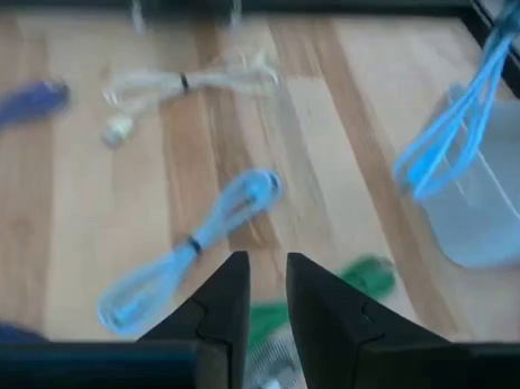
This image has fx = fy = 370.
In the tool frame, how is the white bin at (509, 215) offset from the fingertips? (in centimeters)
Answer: Right: 16.7 centimeters, down: 3.4 centimeters, forward: 12.3 centimeters
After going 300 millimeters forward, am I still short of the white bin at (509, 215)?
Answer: No
